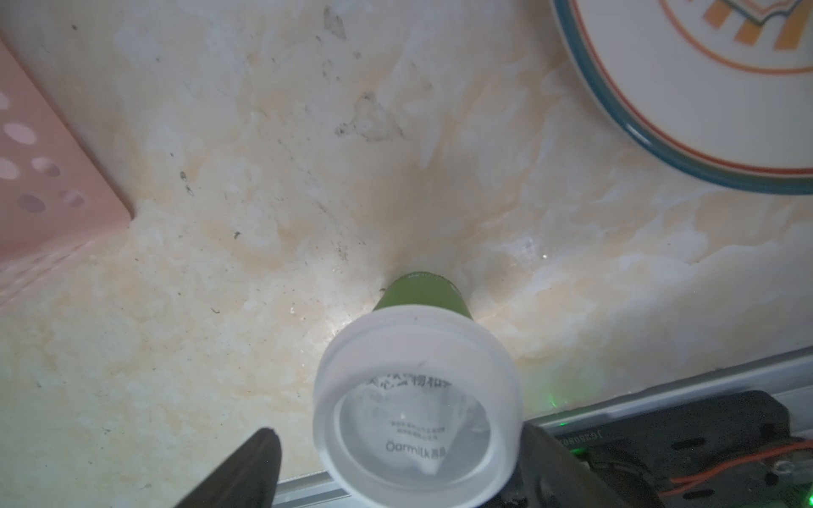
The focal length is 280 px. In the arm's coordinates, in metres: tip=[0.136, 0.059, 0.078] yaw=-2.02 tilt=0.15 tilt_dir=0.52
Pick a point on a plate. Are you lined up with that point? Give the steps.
Plate: at (704, 110)
Where the gripper would land: (403, 430)
Gap right in the image ≈ 0.101 m
Gap up in the image ≈ 0.094 m
Image right, in the arm's axes = (cos(yaw), sin(yaw)) = (cos(-2.02), sin(-2.02)) = (-0.434, -0.901)
Image up, in the arm's axes = (-sin(yaw), cos(yaw)) = (0.901, -0.434)
Move = gap right × image right + gap up × image up = 0.101 × (-0.434, -0.901) + 0.094 × (0.901, -0.434) = (0.041, -0.132) m
Goal = tip + move = (0.136, 0.059) + (0.041, -0.132) = (0.177, -0.073) m
Distance to move = √(0.041² + (-0.132)²) = 0.138 m
Lined up (within 0.02 m)? 0.138 ≥ 0.02, so no
